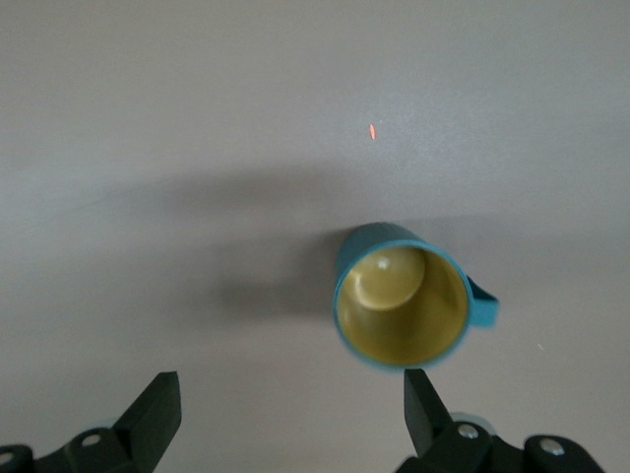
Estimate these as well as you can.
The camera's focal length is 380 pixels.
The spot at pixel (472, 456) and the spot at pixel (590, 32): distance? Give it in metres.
0.314 metres
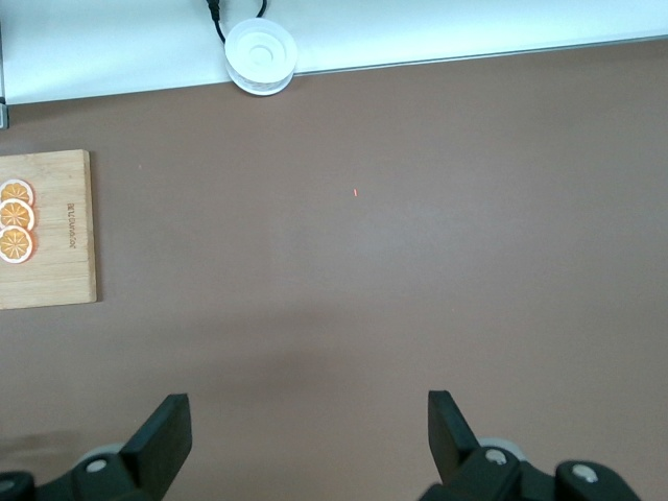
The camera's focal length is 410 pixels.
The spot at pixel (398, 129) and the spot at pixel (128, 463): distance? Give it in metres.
0.591 metres
